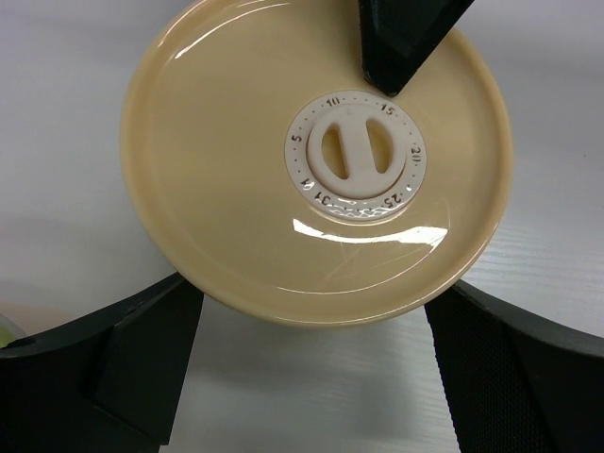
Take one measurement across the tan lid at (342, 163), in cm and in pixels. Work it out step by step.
True size: about 10.9 cm
Edges: (123, 163), (511, 163)
Size in pixels = 511 - 123 = 388 px
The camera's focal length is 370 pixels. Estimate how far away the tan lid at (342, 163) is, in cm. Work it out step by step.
Distance = focal length * true size / size in pixels = 370 * 10.9 / 388 = 10.4 cm
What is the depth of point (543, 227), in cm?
19.5
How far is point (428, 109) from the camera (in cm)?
11.3
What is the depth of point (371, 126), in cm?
11.2
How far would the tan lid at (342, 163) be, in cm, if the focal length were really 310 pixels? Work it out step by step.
Distance = focal length * true size / size in pixels = 310 * 10.9 / 388 = 8.7 cm
